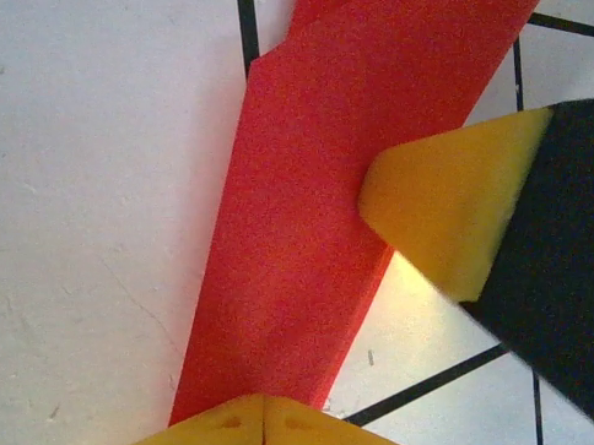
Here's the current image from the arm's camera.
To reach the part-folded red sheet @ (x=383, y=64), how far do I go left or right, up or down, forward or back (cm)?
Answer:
Move 2.9cm to the right, 6.0cm up and 4.8cm forward.
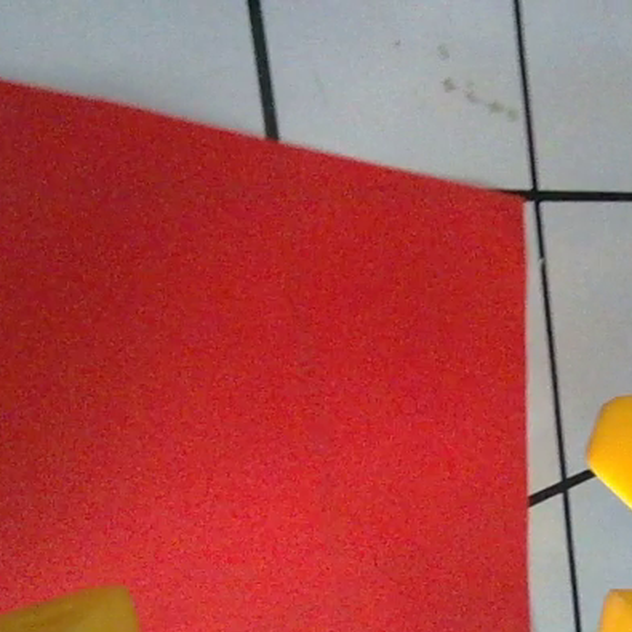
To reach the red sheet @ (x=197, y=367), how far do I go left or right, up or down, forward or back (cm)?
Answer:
Move 3.7cm to the left, 1.4cm up and 5.8cm forward.
